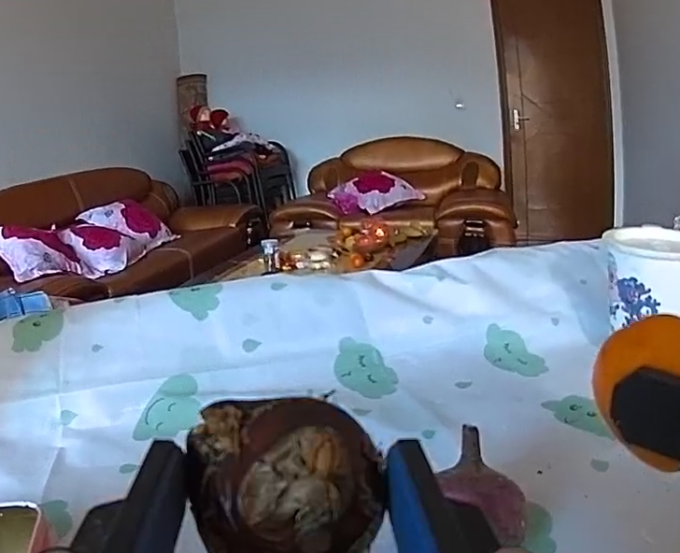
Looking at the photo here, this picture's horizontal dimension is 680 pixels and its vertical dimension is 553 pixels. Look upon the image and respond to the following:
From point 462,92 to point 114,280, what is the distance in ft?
9.754

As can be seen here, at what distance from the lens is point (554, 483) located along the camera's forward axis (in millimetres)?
271

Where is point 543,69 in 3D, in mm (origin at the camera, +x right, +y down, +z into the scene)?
(1566, -1577, 3967)

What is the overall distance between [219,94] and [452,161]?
2.029 meters

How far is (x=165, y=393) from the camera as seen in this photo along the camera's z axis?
38.4 cm

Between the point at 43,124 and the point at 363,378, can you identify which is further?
the point at 43,124

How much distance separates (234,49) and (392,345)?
451.1 centimetres

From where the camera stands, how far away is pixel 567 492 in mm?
263

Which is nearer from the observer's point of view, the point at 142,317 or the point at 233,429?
the point at 233,429

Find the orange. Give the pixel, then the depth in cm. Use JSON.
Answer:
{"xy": [643, 362], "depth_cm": 12.2}

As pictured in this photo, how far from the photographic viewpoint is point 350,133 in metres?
4.369

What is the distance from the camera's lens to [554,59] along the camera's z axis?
392.3cm

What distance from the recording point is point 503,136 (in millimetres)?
4153

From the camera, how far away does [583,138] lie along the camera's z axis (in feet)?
13.209

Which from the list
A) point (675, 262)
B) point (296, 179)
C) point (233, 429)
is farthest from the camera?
point (296, 179)

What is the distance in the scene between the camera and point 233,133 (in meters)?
4.230

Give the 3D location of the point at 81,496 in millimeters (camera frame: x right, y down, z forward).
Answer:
(-143, 122, 278)

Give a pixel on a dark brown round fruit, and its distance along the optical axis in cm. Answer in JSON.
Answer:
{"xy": [289, 493], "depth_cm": 10.1}

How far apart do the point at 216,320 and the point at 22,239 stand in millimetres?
2199
